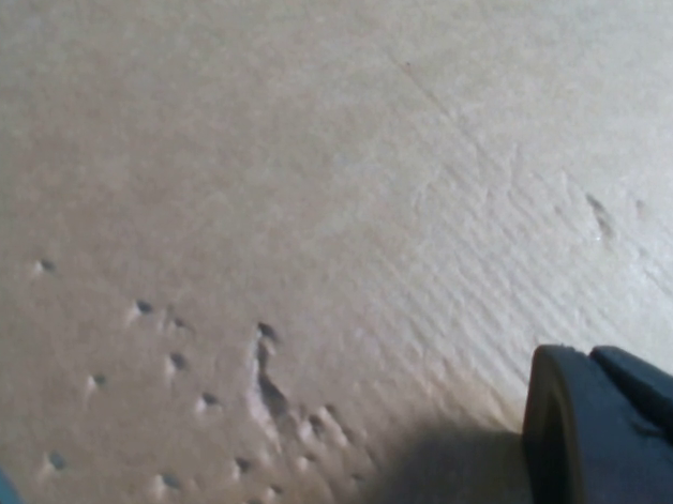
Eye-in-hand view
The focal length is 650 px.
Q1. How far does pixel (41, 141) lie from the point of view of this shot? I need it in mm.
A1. 121 mm

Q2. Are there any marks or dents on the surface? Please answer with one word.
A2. Yes

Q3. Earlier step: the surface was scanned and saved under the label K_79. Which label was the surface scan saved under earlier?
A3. The label K_79.

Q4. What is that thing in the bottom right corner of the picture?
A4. It is a dark, rounded piece that looks like part of the gripper.

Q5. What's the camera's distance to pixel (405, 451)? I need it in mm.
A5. 116 mm

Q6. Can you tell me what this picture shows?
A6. It shows a close-up of a brownish, cardboard-like surface with small holes, dents and faint ridges, and a dark rounded piece poking in at the lower right.

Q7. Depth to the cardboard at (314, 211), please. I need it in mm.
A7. 133 mm

